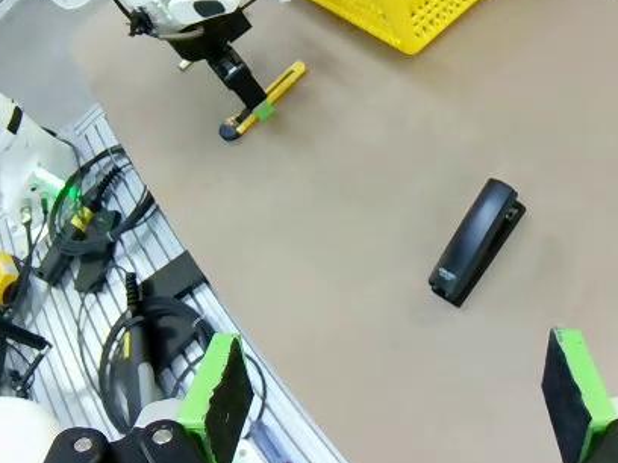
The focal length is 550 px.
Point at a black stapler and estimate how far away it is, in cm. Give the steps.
Position in the image: (497, 211)
Endpoints: (441, 297), (511, 187)
Apparent span = √((511 - 441)² + (297 - 187)²) = 130 px
Physical span ≈ 11.7 cm
Depth = focal length · physical span / apparent span = 550 · 11.7 / 130 = 49.5 cm
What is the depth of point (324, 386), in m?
0.494
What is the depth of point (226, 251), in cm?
60.7
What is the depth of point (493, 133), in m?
0.587
